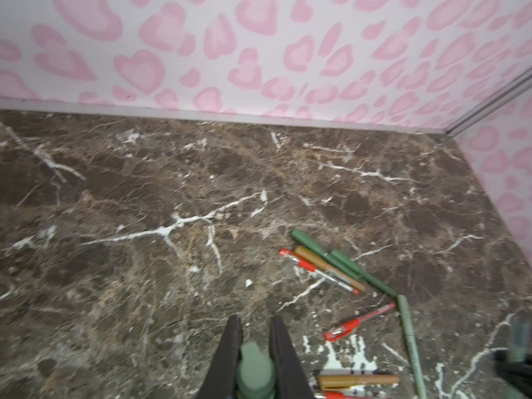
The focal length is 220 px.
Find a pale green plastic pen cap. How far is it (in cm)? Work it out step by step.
Pixel: (254, 372)
Opposite edges: (237, 371), (273, 371)
Span in pixels = 273 - 237 = 36 px
Real span ≈ 1.1 cm
Depth = focal length · real span / span in pixels = 220 · 1.1 / 36 = 6.7 cm
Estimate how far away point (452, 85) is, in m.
0.557
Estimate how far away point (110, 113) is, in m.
0.380
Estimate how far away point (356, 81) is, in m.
0.482
